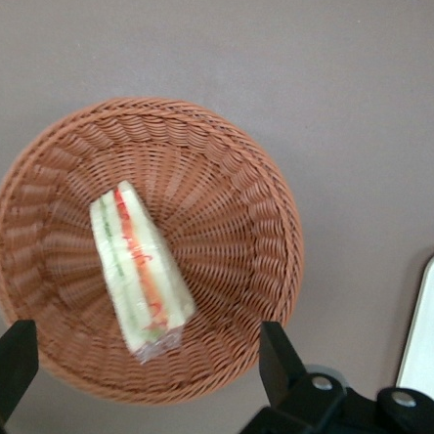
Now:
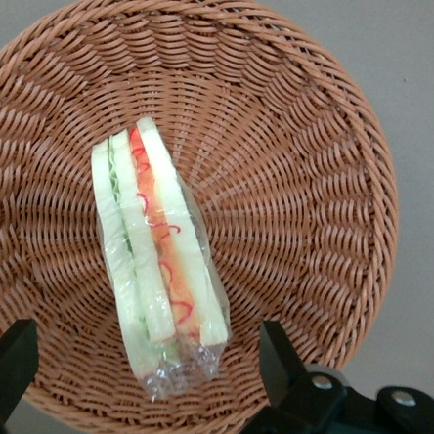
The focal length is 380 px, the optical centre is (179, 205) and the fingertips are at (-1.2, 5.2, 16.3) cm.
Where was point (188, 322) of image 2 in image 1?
[159, 316]
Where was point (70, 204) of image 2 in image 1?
[80, 244]
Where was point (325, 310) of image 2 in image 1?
[266, 297]
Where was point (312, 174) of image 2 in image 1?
[246, 203]
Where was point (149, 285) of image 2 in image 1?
[133, 296]
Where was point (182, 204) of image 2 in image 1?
[152, 241]
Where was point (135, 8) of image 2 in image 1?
[107, 115]
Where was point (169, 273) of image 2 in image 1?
[146, 286]
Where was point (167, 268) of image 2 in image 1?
[145, 283]
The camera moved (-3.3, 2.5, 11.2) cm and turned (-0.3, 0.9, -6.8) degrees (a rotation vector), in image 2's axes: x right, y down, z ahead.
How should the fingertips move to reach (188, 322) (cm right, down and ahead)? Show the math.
Same point in image 1: (159, 316)
Lens distortion: small
Without the rotation = (159, 316) rotated by (0.3, -0.9, 6.8) degrees = (140, 310)
Disparity in x = 140 - 188 = -48 px
Pixels from centre = 140 - 179 = -39 px
Depth = (focal length · move right - pixels from centre · move ahead) / disparity = (380 · (-3.3) - (-39) · 11.2) / (-48) = (-1254 - (-436.8)) / (-48) = -817.2 / (-48) = 17.0 cm
Right of the camera = (x - centre x) · depth / focal length = (188 - 179) · 17.0 / 380 = 0.4 cm
Down from the camera = (y - centre y) · depth / focal length = (322 - 205) · 17.0 / 380 = 5.2 cm
From the fingertips = (right, down, depth) - fingertips = (0.4, 5.2, 17.0) - (-1.2, 5.2, 16.3) = (1.6, 0.0, 0.7) cm
Would closing now pinch that exact spot? maybe
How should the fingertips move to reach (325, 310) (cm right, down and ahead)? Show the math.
Same point in image 1: (266, 297)
Lens distortion: small
Without the rotation = (266, 297) rotated by (0.3, -0.9, 6.8) degrees = (248, 304)
Disparity in x = 248 - 325 = -77 px
Pixels from centre = 248 - 179 = 69 px
Depth = (focal length · move right - pixels from centre · move ahead) / disparity = (380 · (-3.3) - 69 · 11.2) / (-77) = (-1254 - 772.8) / (-77) = -2026.8 / (-77) = 26.3 cm
Right of the camera = (x - centre x) · depth / focal length = (325 - 179) · 26.3 / 380 = 10.1 cm
Down from the camera = (y - centre y) · depth / focal length = (310 - 205) · 26.3 / 380 = 7.3 cm
From the fingertips = (right, down, depth) - fingertips = (10.1, 7.3, 26.3) - (-1.2, 5.2, 16.3) = (11.3, 2.1, 10.0) cm
Would closing now pinch that exact spot? no
